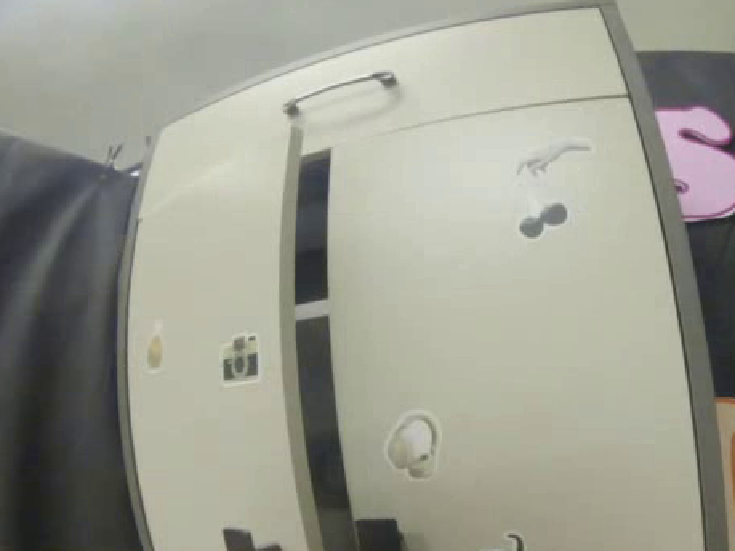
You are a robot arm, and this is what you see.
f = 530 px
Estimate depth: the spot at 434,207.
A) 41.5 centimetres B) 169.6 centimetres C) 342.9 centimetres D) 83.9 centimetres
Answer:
A
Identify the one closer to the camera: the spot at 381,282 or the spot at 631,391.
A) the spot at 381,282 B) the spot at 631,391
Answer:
B
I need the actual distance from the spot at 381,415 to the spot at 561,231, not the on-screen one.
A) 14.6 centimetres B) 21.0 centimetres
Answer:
B
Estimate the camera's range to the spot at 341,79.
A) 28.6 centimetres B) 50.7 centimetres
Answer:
B
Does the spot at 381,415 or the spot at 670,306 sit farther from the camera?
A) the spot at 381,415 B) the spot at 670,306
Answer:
A
